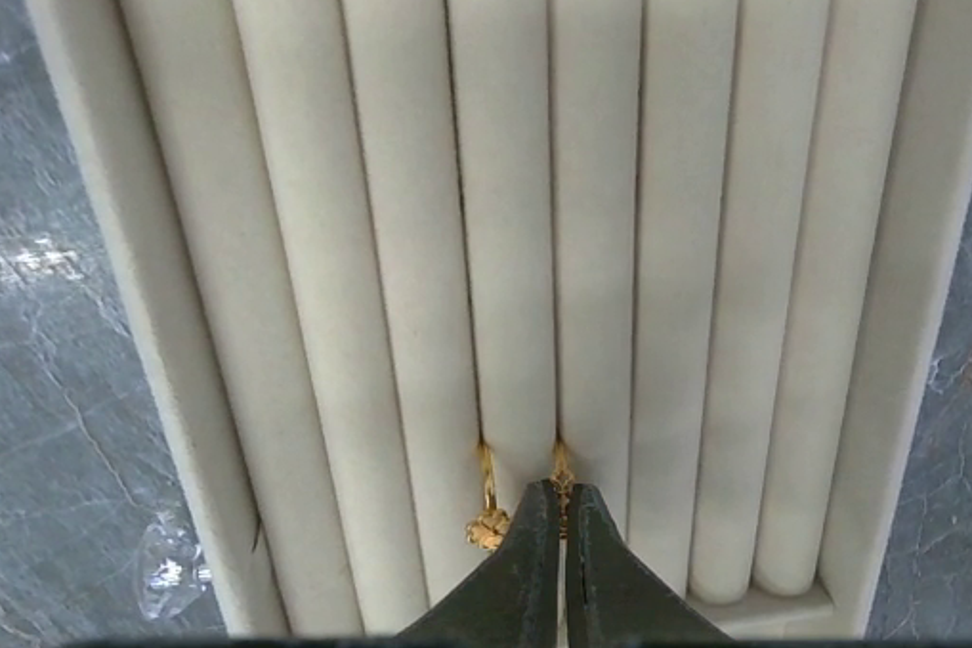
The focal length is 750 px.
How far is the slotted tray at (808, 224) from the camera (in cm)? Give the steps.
Real span ≈ 13.5 cm
Opposite edges: (121, 286), (946, 286)
Span in pixels = 946 − 121 = 825 px
Depth = focal length × real span ÷ span in pixels = 750 × 13.5 ÷ 825 = 12.3 cm
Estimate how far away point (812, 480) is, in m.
0.163
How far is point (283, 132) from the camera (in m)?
0.112
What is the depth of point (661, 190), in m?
0.127
